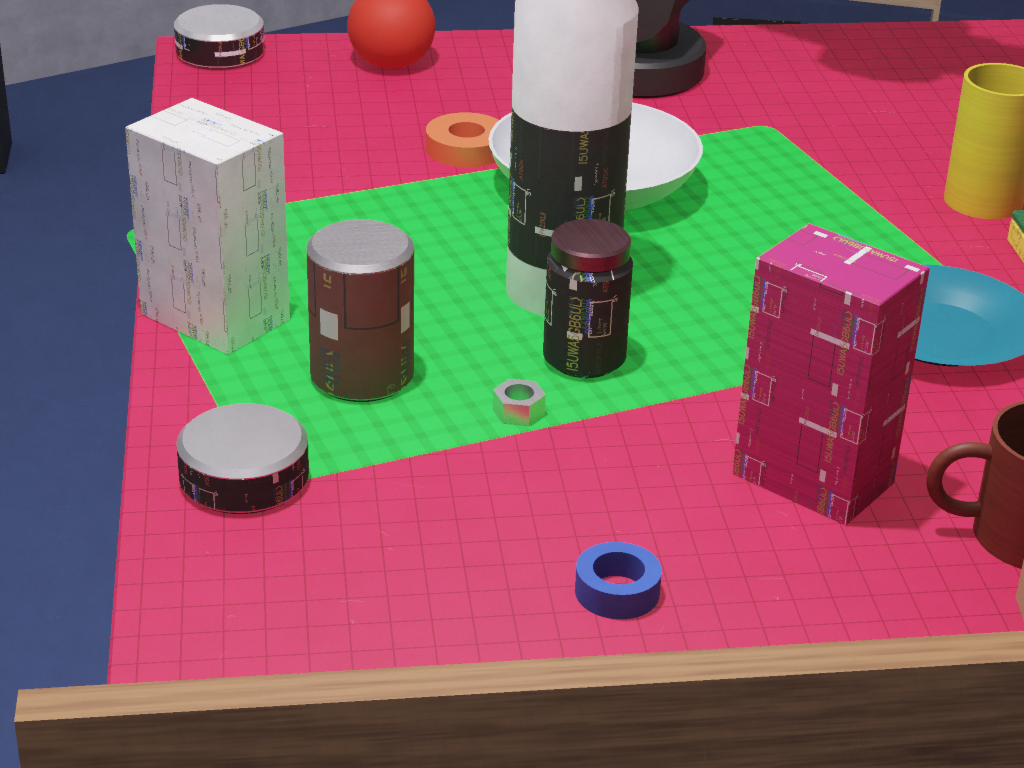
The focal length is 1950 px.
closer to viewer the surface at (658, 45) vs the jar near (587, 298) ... jar near (587, 298)
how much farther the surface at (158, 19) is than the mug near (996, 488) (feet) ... 9.3
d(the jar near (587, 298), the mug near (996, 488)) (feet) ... 1.0
